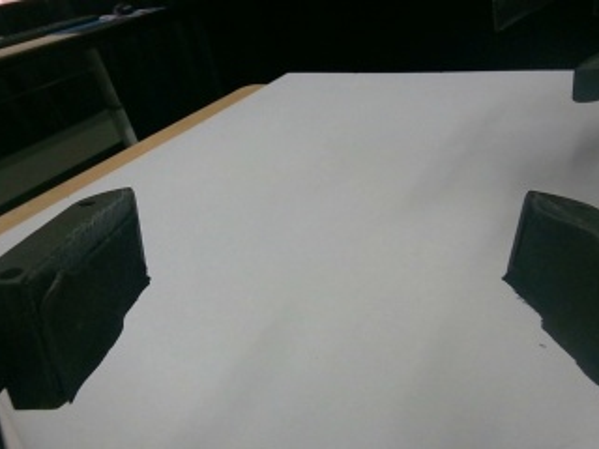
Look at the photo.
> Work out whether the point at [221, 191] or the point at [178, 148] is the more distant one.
the point at [178, 148]
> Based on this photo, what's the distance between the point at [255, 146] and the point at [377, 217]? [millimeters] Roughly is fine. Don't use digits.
one hundred ninety-eight millimetres
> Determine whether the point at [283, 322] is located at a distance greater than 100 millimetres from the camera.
yes
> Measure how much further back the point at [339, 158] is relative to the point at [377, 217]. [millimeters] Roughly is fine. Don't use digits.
ninety-one millimetres
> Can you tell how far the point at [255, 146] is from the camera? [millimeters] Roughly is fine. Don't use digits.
four hundred forty-four millimetres
